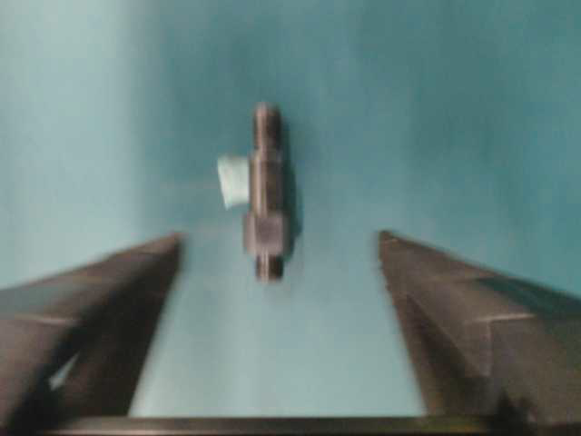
Compute the depth of the shaft in camera coordinates. I need it in inches. Roughly is fine. Leave out the unit.
Answer:
9
